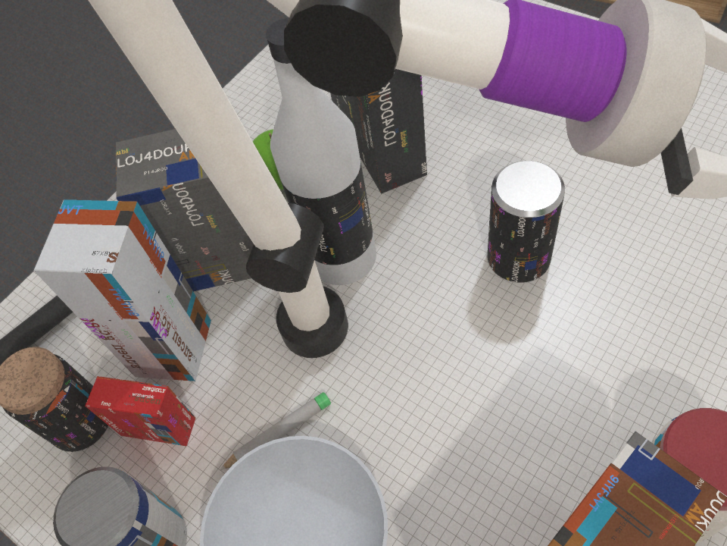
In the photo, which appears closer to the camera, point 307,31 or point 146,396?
point 307,31

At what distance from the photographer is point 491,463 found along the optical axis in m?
0.635

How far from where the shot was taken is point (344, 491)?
0.622 metres

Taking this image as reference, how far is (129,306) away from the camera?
58.3 cm

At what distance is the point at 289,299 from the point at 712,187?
39.0cm

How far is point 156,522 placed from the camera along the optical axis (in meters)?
0.562

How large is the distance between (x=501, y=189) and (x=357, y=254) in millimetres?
162

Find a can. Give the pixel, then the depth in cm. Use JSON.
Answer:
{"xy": [524, 220], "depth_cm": 63.5}

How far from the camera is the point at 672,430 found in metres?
0.519

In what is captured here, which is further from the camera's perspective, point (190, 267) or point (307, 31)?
point (190, 267)

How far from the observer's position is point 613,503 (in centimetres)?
40.0

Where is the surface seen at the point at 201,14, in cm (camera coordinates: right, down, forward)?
(-49.8, -79.3, 215.8)

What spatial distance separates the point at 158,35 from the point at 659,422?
0.527 meters

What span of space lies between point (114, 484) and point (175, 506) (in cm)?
12.3

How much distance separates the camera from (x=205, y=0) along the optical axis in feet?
7.189

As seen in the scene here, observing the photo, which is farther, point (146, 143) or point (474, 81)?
point (146, 143)

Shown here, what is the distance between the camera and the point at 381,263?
762 mm

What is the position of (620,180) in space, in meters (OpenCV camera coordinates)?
(0.287, -0.104, 0.785)
